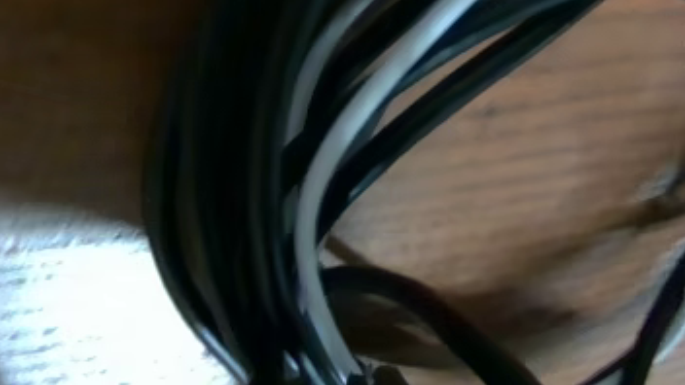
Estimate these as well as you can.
Query: Depth reading at the spot at pixel (466, 61)? A rough figure will do.
Result: 0.09 m
Query: Depth reading at the spot at pixel (238, 209)? A rough figure will do.
Result: 0.09 m
Query: Depth reading at the spot at pixel (207, 174)? A rough figure will do.
Result: 0.09 m
Query: Depth reading at the spot at pixel (580, 209)? A rough figure will do.
Result: 0.13 m
Query: Depth reading at the spot at pixel (555, 349)? A rough figure will do.
Result: 0.15 m
Query: Depth reading at the spot at pixel (121, 247)? A rough figure will do.
Result: 0.10 m
